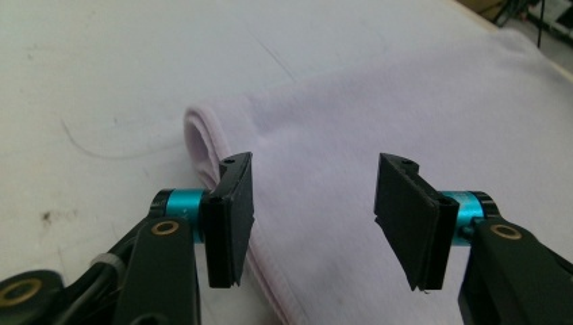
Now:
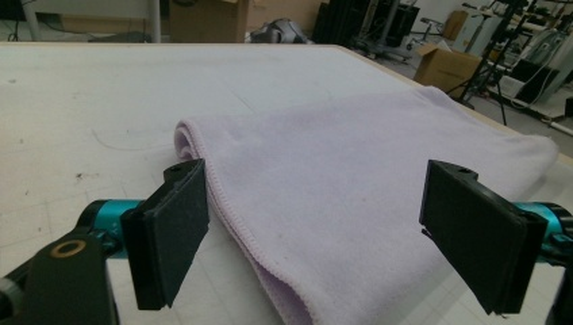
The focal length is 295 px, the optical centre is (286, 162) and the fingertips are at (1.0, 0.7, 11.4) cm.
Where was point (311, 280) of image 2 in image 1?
out of view
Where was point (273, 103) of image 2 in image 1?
[314, 59]
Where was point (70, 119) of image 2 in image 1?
[27, 102]
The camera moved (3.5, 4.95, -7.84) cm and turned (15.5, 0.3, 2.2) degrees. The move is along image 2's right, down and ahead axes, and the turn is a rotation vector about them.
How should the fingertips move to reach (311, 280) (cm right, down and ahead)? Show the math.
Match in image 1: out of view, so can't triangulate
Estimated depth ≈ 16.3 cm
Right of the camera = (x − centre x) × depth ÷ focal length = (311 − 286) × 16.3 ÷ 295 = 1.4 cm
Down from the camera = (y − centre y) × depth ÷ focal length = (280 − 162) × 16.3 ÷ 295 = 6.5 cm
Offset = (right, down, depth) − fingertips = (1.4, 6.5, 16.3) − (1.0, 0.7, 11.4) = (0.4, 5.8, 4.9) cm
Between the fingers? no
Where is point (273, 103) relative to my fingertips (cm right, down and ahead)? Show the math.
Match in image 1: (314, 59)
Lens distortion: small
Without the rotation = (314, 59) rotated by (-15.5, -0.3, -2.2) degrees = (309, 142)
Shift in y = 142 − 103 = 39 px
Pixels from centre = 142 − 162 = -20 px
Depth = (focal length × move down − pixels from centre × move ahead) ÷ shift = (295 × 4.95 − (-20) × (-7.84)) ÷ 39 = (1460.25 − 156.8) ÷ 39 = 1303.45 ÷ 39 = 33.4 cm
Right of the camera = (x − centre x) × depth ÷ focal length = (273 − 286) × 33.4 ÷ 295 = -1.5 cm
Down from the camera = (y − centre y) × depth ÷ focal length = (103 − 162) × 33.4 ÷ 295 = -6.7 cm
Offset = (right, down, depth) − fingertips = (-1.5, -6.7, 33.4) − (1.0, 0.7, 11.4) = (-2.5, -7.4, 22.0) cm
Between the fingers? no
